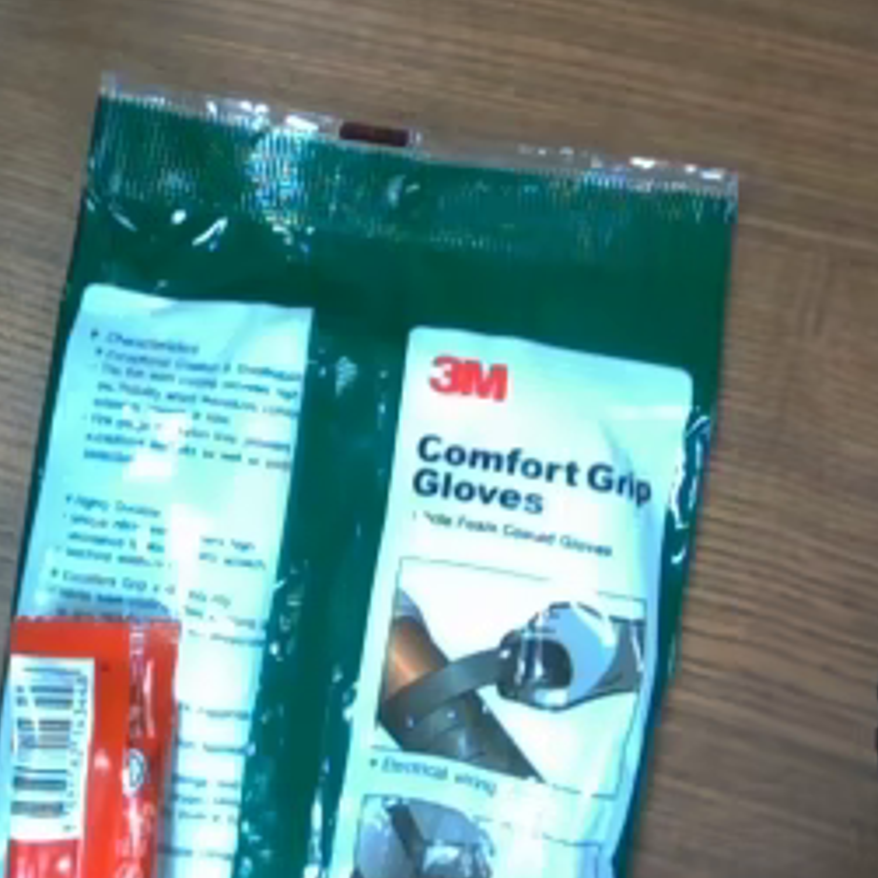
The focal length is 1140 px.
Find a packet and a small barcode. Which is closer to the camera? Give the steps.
Packet: at (397, 316), depth ≈ 23.9 cm
Small barcode: at (47, 694), depth ≈ 21.7 cm
Depths: 21.7 < 23.9
Closer: small barcode
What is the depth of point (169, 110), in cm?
25.8
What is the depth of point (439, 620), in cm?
22.7
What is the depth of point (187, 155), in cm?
25.5
